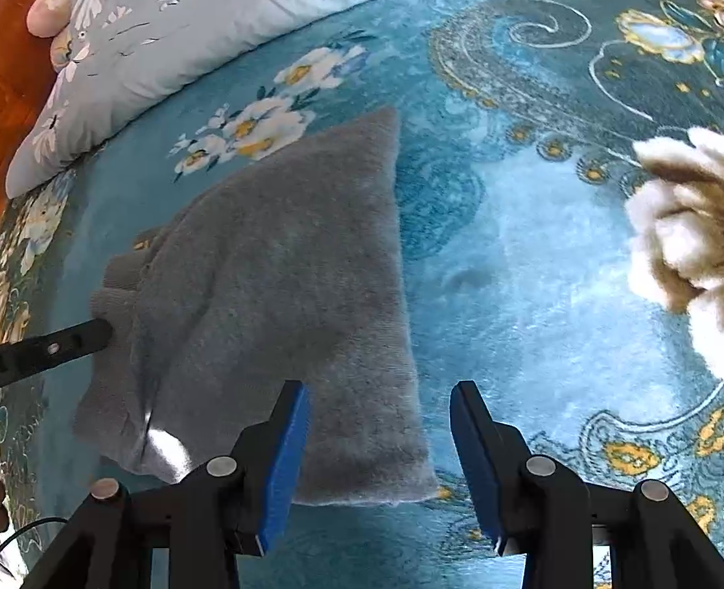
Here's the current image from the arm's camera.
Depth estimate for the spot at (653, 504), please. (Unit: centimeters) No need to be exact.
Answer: Around 6 centimeters
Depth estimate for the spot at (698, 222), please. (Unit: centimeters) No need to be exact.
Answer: Around 16 centimeters
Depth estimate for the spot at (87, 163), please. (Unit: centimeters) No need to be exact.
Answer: Around 51 centimeters
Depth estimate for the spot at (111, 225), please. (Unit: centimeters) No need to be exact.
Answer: Around 39 centimeters
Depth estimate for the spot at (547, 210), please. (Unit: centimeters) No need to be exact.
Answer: Around 20 centimeters
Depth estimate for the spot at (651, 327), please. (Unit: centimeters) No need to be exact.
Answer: Around 16 centimeters
